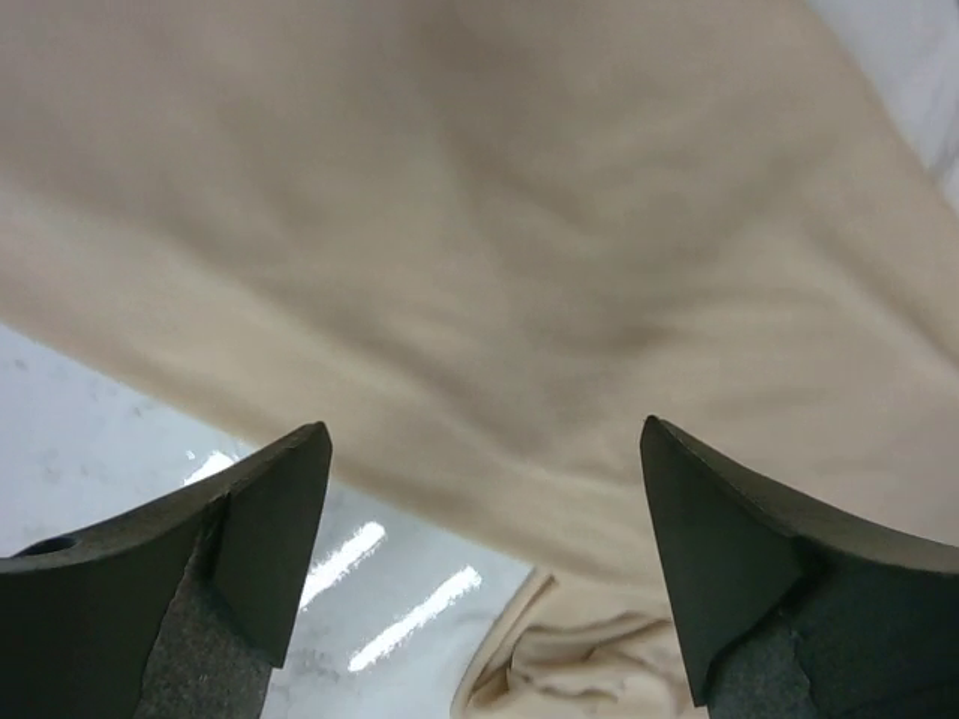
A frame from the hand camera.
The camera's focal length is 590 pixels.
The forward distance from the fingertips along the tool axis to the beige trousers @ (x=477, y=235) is 0.072 metres.
